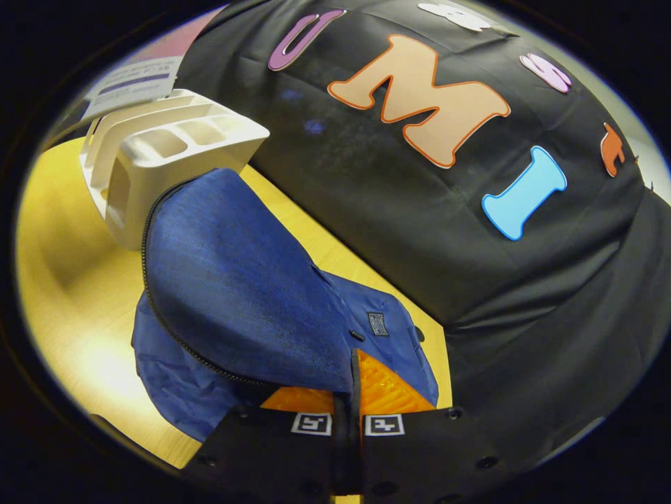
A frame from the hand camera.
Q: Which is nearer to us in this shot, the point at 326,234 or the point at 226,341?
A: the point at 226,341
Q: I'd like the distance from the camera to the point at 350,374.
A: 102 mm
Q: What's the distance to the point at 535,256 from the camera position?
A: 451 mm
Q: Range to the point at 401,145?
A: 459 mm
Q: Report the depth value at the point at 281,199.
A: 593 mm
